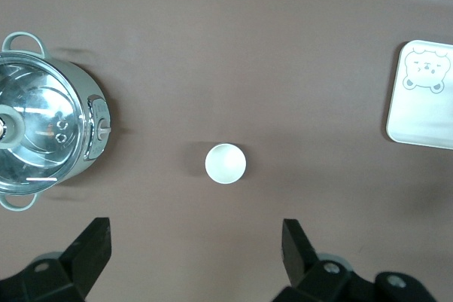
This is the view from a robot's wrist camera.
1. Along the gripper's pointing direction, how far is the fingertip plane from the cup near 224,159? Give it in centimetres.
approx. 39.5 cm
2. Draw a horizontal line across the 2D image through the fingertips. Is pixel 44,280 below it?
yes
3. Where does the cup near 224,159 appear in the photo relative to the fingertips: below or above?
above
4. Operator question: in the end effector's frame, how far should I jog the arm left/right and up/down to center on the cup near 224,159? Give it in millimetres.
right: 29 mm / down: 39 mm
